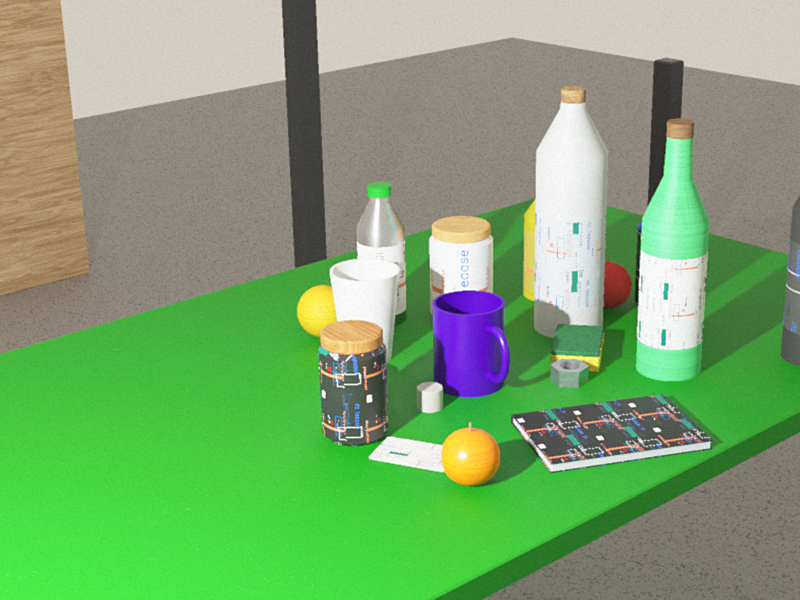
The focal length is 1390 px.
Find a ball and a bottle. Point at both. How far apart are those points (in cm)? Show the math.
Ball: at (317, 309), depth ≈ 174.2 cm
Bottle: at (570, 219), depth ≈ 170.1 cm
Gap in the image plane ≈ 33.1 cm
Depth gap = 174.2 - 170.1 = 4.1 cm
Total distance = √(gap in the image plane² + depth gap²) = √(33.1² + 4.1²) = 33.4 cm
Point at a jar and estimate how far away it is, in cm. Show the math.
Position in the image: (353, 382)
Opposite edges: (350, 320), (356, 445)
Size in the image = √((356 - 350)² + (445 - 320)²) = 125 px
True size ≈ 13.3 cm
Distance = focal length × true size / size in the image = 1390 × 13.3 / 125 = 147.9 cm
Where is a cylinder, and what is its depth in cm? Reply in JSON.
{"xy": [429, 397], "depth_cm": 155.6}
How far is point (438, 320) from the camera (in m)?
1.59
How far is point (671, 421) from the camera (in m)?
1.51
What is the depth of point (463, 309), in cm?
164.7
